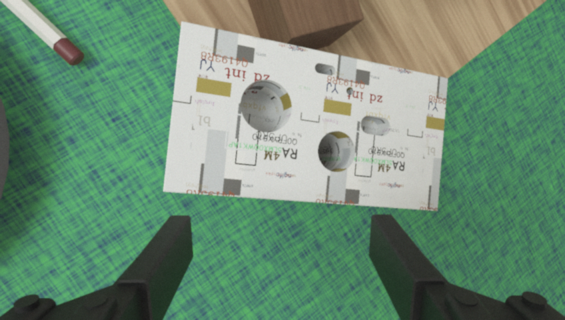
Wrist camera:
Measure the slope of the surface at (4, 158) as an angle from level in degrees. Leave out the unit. 3
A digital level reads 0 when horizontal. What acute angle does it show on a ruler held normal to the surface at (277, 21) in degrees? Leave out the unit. 0
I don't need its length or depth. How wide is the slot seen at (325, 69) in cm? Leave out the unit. 0.5
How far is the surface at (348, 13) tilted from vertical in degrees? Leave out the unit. 90
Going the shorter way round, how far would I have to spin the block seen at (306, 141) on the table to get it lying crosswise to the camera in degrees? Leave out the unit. 6
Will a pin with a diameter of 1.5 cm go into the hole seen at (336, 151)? yep
